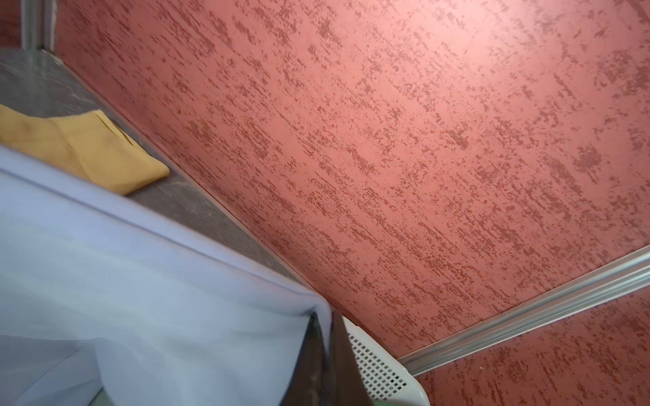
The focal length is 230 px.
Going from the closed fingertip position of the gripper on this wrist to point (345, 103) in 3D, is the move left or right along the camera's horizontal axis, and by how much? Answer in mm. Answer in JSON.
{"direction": "right", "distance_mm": 45}

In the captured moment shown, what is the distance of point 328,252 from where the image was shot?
22.07 inches

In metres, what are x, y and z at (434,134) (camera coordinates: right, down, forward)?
(0.195, -0.101, 0.395)

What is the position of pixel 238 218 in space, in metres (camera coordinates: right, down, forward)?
(-0.219, 0.053, 0.608)

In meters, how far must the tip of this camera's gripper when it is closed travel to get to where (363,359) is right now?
0.468

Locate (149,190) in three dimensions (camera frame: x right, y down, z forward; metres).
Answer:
(-0.365, -0.012, 0.485)

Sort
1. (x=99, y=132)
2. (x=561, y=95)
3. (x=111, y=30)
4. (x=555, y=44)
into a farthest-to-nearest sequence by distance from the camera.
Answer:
(x=111, y=30) > (x=99, y=132) > (x=561, y=95) > (x=555, y=44)

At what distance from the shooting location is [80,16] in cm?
50.9

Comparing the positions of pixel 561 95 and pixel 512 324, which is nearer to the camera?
pixel 561 95

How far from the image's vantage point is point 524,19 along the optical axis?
309 millimetres

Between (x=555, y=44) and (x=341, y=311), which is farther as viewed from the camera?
(x=341, y=311)

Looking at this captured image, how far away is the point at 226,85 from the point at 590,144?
0.628 m

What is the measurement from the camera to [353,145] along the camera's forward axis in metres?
0.440

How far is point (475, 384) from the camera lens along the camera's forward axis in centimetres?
48.1

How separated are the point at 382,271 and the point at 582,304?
35.6 centimetres

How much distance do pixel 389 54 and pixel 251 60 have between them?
25.2 cm

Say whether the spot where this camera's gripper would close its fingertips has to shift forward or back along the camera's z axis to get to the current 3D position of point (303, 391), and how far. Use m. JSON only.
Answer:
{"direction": "back", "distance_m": 0.035}

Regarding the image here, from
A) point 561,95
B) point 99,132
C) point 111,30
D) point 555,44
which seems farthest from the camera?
point 111,30

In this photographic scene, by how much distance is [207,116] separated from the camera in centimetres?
51.1

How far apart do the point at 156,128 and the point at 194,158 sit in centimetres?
11.7

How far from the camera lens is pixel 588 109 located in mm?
329

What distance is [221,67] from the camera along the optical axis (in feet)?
1.499

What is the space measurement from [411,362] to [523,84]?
640 mm

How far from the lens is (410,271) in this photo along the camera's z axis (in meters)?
0.519

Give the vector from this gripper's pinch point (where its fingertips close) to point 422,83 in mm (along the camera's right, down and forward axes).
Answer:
(165, -222, 275)

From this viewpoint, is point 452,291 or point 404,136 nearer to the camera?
point 404,136

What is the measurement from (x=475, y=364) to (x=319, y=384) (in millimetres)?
636
